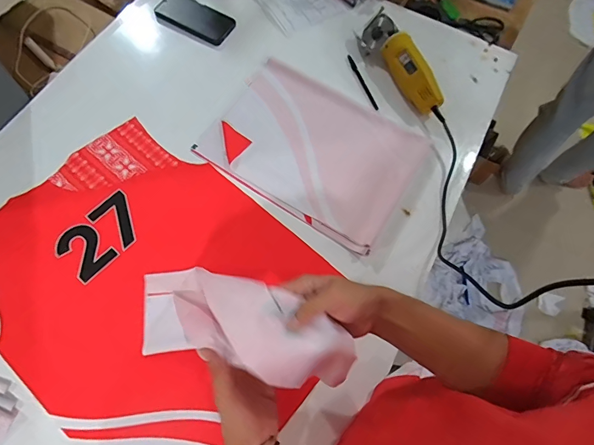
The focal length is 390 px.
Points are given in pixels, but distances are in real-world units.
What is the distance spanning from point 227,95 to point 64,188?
13.42 inches

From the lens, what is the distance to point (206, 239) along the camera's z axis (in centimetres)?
65.2

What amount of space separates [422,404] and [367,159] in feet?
1.361

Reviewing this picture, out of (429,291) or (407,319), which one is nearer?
(407,319)

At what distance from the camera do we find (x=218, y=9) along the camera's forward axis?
2.817 ft

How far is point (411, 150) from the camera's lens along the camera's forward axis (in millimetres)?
721

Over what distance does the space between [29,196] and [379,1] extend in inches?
32.86

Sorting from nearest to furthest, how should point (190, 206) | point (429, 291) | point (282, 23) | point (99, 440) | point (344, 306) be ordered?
1. point (344, 306)
2. point (99, 440)
3. point (190, 206)
4. point (282, 23)
5. point (429, 291)

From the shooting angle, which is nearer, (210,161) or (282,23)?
(210,161)

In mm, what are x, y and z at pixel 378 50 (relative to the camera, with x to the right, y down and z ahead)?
(166, -351, 797)

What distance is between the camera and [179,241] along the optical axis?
0.645 m

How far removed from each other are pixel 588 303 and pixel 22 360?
1742 mm

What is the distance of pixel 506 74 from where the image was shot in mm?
830

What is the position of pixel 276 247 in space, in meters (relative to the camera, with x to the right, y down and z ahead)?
(-0.036, 0.043, 0.657)

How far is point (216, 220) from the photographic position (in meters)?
0.664

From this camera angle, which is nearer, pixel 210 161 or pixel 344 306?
pixel 344 306

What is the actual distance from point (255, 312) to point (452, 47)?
0.789 metres

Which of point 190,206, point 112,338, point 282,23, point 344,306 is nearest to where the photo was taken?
point 344,306

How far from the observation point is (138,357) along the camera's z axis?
57.5cm

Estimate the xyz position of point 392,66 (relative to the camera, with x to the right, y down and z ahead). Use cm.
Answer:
(19.2, -31.6, 78.8)

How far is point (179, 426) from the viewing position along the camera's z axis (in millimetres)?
529

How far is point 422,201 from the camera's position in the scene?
2.272 ft

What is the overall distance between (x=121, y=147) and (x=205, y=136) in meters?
0.153
